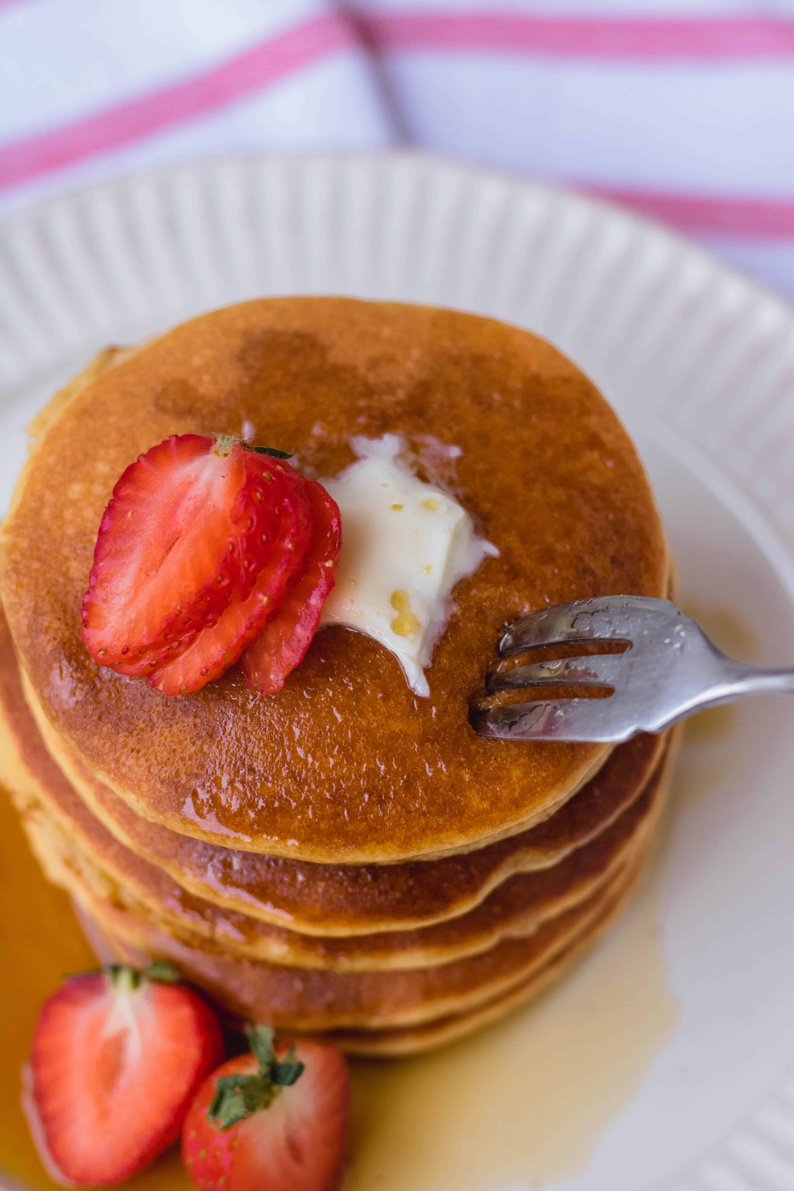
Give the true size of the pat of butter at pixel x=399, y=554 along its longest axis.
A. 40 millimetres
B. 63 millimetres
A. 40 millimetres
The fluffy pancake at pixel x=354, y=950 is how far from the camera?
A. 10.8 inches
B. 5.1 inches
A. 10.8 inches
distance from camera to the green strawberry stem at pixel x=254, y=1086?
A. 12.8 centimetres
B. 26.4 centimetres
B. 26.4 centimetres
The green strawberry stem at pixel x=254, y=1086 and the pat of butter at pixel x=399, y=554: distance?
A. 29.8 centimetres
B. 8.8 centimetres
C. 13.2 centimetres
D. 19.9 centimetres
B. 8.8 centimetres
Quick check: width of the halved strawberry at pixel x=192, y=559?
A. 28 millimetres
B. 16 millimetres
A. 28 millimetres
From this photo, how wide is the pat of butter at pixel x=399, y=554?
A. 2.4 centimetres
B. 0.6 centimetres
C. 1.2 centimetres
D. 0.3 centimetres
A. 2.4 centimetres
